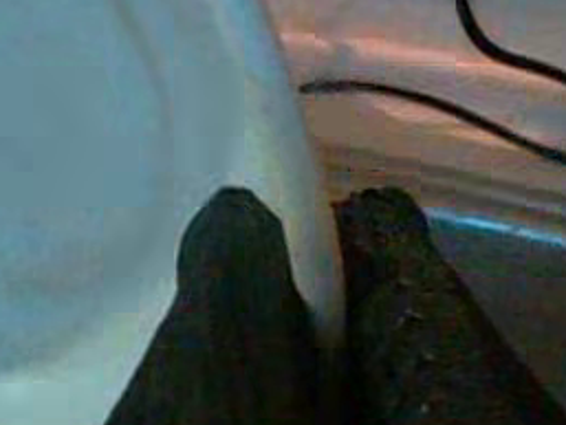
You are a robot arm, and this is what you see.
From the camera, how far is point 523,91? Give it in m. 0.412 m
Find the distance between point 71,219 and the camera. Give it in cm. 14.1 cm
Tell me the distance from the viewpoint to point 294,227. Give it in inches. 3.0 in
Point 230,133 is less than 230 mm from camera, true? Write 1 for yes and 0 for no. 1
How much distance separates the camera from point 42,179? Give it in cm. 14.0 cm
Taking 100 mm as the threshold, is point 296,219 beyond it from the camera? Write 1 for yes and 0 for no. 0
